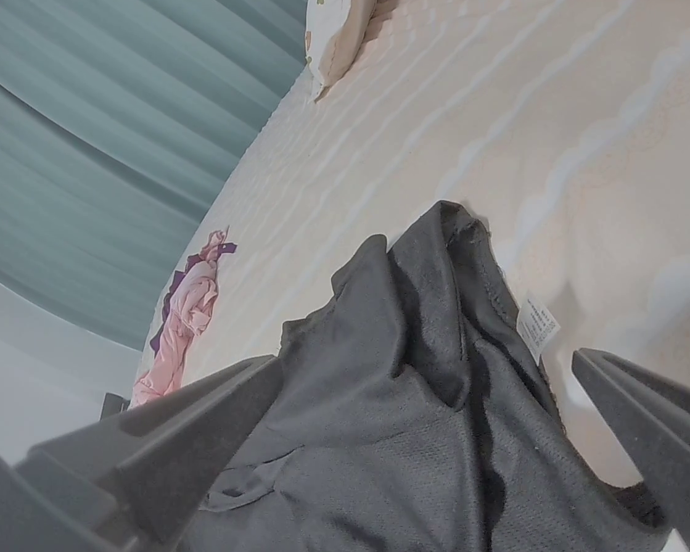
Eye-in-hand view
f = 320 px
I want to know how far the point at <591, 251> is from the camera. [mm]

110

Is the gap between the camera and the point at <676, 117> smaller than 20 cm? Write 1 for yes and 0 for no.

1

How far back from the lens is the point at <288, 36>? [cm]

128.3

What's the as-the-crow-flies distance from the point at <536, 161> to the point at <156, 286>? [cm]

254.3

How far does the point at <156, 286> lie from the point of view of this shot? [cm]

222.7

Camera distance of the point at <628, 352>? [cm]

8.9

